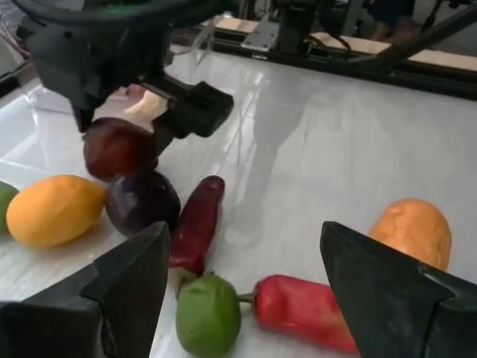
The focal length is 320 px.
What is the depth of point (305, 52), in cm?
56.3
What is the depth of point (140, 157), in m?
0.30
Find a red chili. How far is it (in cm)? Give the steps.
Pixel: (295, 306)
Opposite edges: (295, 335), (311, 283)
Span in the image = sqrt((311 - 295)^2 + (335 - 283)^2) = 54 px
Physical span: about 3.8 cm
Depth = focal length * physical span / span in the image = 320 * 3.8 / 54 = 22.5 cm
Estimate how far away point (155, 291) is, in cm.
8.8
